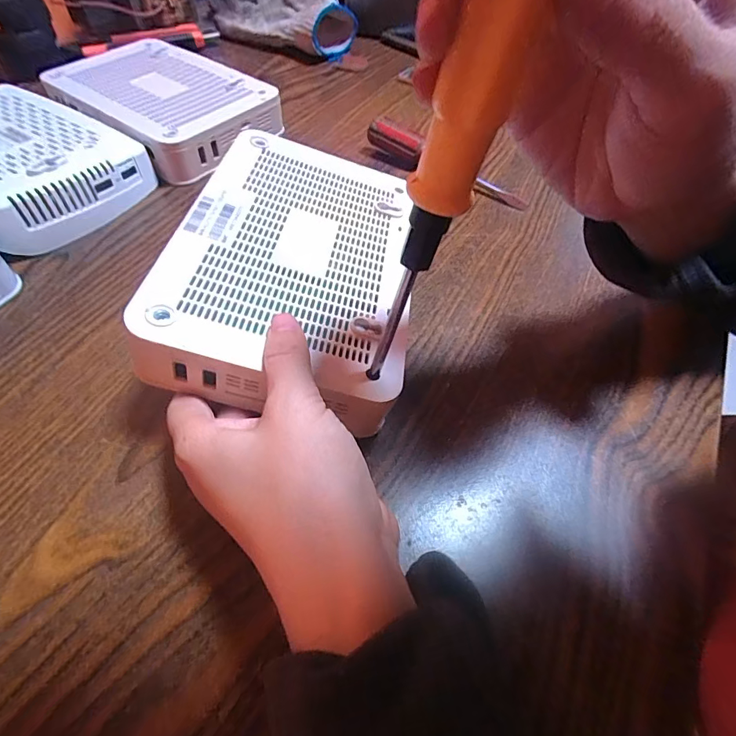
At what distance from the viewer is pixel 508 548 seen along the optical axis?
0.19m

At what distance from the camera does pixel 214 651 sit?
0.16m

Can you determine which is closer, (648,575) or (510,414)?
(648,575)

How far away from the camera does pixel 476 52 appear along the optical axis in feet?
0.34

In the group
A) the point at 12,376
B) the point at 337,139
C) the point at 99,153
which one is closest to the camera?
the point at 12,376

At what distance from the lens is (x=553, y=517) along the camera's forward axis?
0.658ft

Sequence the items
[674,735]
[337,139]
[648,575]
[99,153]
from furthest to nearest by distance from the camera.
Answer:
[337,139], [99,153], [648,575], [674,735]

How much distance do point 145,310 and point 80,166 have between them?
0.590 ft

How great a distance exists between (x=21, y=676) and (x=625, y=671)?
0.22 metres

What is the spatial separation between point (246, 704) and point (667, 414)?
236 millimetres

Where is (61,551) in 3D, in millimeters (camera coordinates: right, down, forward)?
(-128, 77, 177)

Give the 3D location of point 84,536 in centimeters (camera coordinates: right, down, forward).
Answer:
(-12.1, 7.2, 18.2)

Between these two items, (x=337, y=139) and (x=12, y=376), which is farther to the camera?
(x=337, y=139)

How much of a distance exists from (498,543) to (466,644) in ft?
0.14

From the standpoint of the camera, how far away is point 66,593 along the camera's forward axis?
16.8 centimetres

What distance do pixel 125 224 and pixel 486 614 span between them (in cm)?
32.1

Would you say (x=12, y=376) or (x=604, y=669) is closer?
(x=604, y=669)

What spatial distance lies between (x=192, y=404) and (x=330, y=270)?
0.10m

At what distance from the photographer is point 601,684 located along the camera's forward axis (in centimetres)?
16.1

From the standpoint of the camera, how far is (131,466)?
202mm

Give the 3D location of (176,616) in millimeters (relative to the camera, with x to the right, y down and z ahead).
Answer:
(-75, 97, 167)

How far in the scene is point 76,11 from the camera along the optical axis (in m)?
0.42

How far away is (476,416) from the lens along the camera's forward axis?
22.9cm
